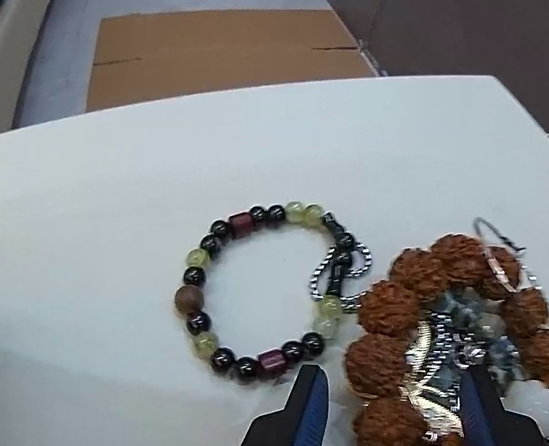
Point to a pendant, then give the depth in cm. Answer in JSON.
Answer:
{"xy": [446, 345], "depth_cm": 12.5}

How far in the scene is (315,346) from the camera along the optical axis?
0.438 feet

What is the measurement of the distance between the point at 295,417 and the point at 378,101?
0.572ft

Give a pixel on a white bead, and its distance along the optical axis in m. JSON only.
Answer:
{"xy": [534, 400], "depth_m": 0.104}

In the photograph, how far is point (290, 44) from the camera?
108.3cm

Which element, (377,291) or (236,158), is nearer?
(377,291)

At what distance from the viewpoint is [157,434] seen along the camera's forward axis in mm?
117

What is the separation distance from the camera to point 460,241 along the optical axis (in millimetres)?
138

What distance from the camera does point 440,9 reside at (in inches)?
31.04

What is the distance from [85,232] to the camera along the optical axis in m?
0.156

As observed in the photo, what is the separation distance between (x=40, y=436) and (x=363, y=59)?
1.122 m

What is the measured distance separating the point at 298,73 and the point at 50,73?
1.956ft

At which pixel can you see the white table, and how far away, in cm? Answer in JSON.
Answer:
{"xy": [96, 192], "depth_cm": 16.7}

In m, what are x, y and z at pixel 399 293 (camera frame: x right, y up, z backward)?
(0.036, -0.021, -0.125)

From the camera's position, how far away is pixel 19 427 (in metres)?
0.111

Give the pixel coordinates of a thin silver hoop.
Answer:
[497,258]

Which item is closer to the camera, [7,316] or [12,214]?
[7,316]

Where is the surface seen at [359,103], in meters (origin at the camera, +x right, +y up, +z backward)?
(0.041, 0.061, -0.220)

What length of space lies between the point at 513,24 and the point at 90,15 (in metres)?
1.065

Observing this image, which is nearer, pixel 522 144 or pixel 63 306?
pixel 63 306

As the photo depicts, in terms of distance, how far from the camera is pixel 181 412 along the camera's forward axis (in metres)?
0.122
